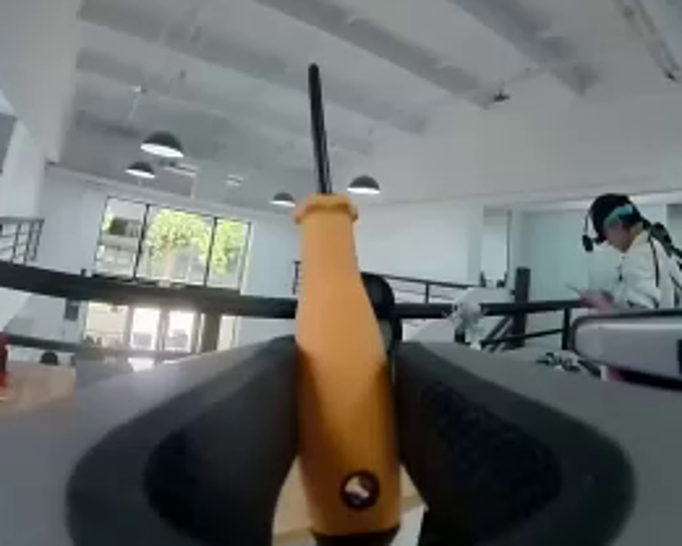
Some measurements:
**What distance is the orange screwdriver located at 341,372 from the camera at?**
The camera sees the orange screwdriver located at 341,372 at a depth of 12 cm.

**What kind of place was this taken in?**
It is a bright indoor space with white walls, a high ceiling and dark railings.

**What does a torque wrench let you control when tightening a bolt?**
How much turning force is applied

**Is the surface at 458,489 farther from the camera than the surface at 557,14? Answer yes or no.**
no

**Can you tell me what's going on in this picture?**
A dark gripper holds an orange-handled tool with a thin dark shaft pointing up, while a person in a cap and a light top stands off to the right.

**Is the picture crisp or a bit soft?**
A bit soft and blurry

